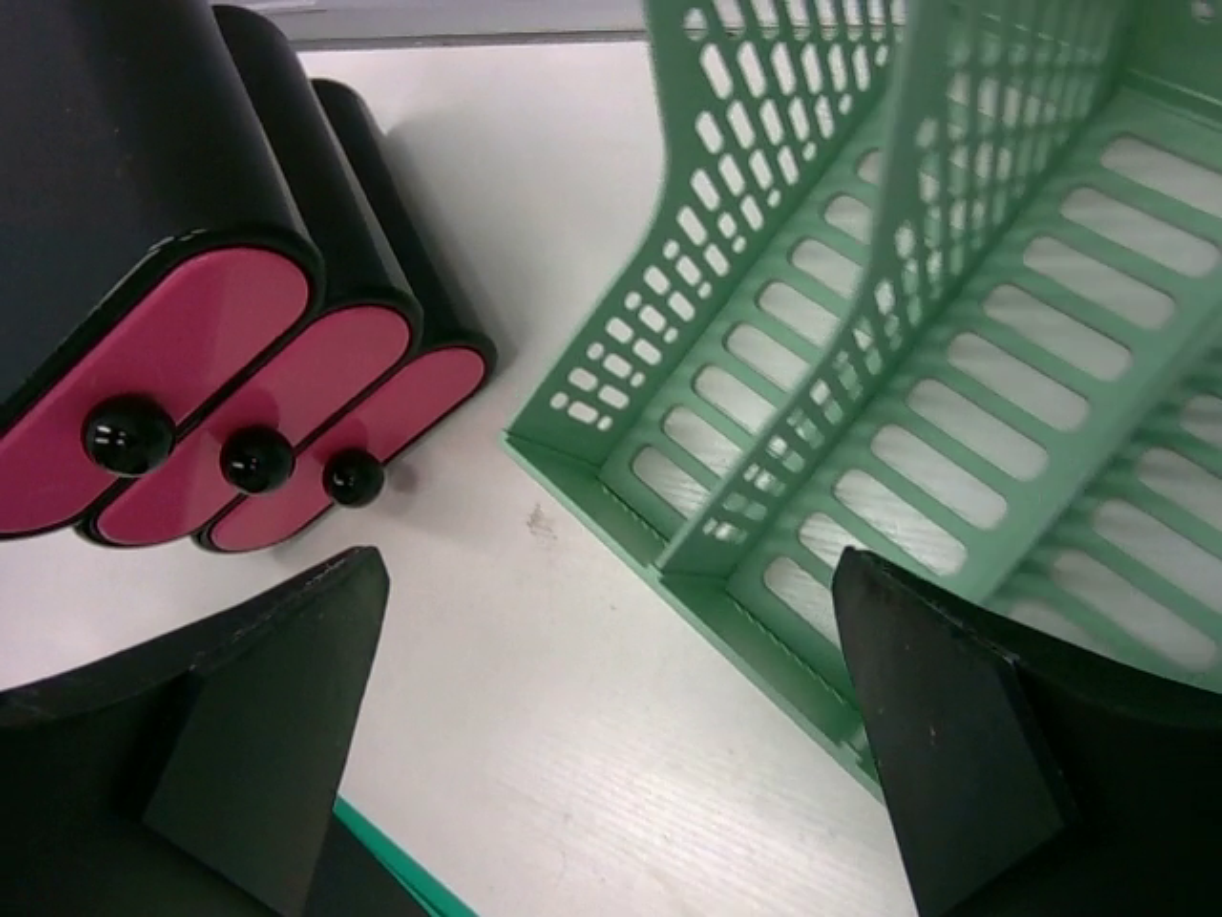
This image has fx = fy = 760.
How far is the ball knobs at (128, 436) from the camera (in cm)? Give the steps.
True span ≈ 2.9 cm
Edges: (128, 398), (128, 476)
Span in the image = 476 - 398 = 78 px
Distance = focal length × true span / span in the image = 760 × 2.9 / 78 = 28.3 cm
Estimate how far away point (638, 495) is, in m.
0.35
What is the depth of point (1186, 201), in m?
0.28
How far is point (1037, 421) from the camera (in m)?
0.29
